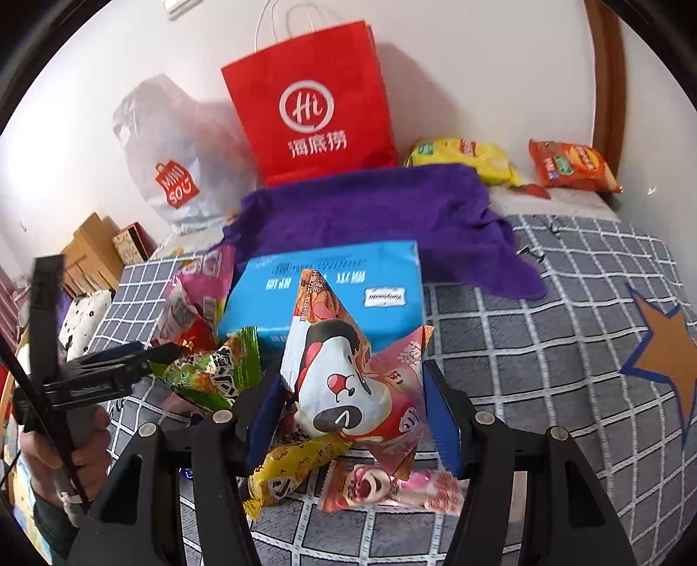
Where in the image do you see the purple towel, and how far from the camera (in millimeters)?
(370, 208), 351 millimeters

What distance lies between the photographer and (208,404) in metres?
0.157

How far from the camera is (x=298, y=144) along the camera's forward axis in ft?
1.210

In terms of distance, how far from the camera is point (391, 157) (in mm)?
369

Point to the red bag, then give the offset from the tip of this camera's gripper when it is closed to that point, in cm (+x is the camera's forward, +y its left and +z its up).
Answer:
(314, 109), offset (19.1, 5.9, 31.0)

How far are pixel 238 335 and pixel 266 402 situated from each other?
0.357ft

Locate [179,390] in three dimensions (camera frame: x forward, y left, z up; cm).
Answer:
(14.5, 11.8, -6.3)

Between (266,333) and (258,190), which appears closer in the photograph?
(266,333)

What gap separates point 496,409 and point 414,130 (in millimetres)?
466

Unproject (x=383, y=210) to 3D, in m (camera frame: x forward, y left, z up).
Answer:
(0.342, -0.039, 0.115)

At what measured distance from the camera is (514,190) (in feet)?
1.120

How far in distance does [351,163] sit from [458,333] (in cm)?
30.5

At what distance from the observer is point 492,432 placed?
0.209 ft

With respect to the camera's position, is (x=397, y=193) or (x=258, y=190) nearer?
(x=397, y=193)

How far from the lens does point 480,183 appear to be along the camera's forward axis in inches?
11.42

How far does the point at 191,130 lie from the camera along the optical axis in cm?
31.6

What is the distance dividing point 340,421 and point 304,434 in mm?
16

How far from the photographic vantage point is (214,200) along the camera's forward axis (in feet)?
1.363

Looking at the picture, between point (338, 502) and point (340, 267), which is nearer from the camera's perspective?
point (338, 502)
